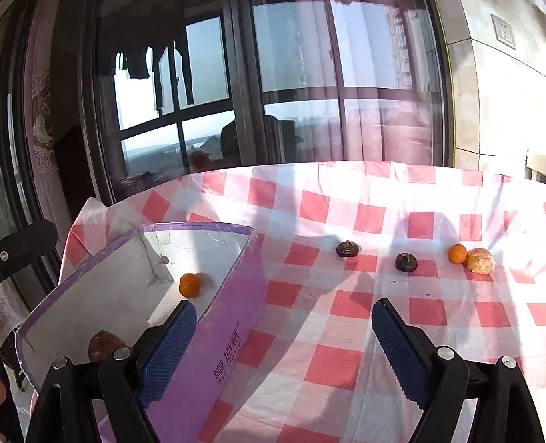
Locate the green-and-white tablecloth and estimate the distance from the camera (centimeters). no green-and-white tablecloth in view
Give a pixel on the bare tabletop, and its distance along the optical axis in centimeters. not found
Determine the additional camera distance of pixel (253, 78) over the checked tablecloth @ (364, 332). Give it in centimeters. 22.8 cm
